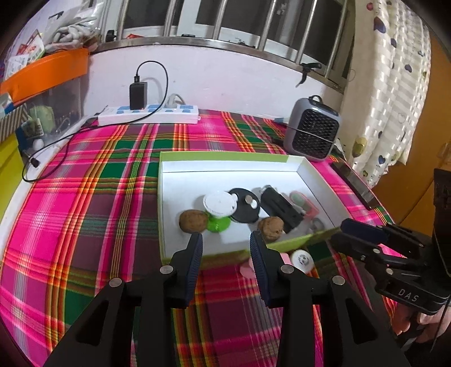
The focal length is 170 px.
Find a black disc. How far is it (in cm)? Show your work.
Position in the image: (245, 209)
Opposite edges: (242, 188), (246, 223)
Span in pixels = √((246 − 242)² + (223 − 188)²) = 35 px
True span ≈ 4.2 cm
Depth = focal length × true span ÷ span in pixels = 170 × 4.2 ÷ 35 = 20.4 cm
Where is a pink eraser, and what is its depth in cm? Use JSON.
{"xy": [248, 268], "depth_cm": 15.4}
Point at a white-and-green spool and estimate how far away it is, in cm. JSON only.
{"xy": [219, 204], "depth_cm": 17.1}
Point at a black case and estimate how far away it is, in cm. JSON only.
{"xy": [282, 207], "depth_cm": 20.3}
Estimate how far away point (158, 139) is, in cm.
30.3
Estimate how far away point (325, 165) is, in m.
0.376
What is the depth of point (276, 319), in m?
0.125
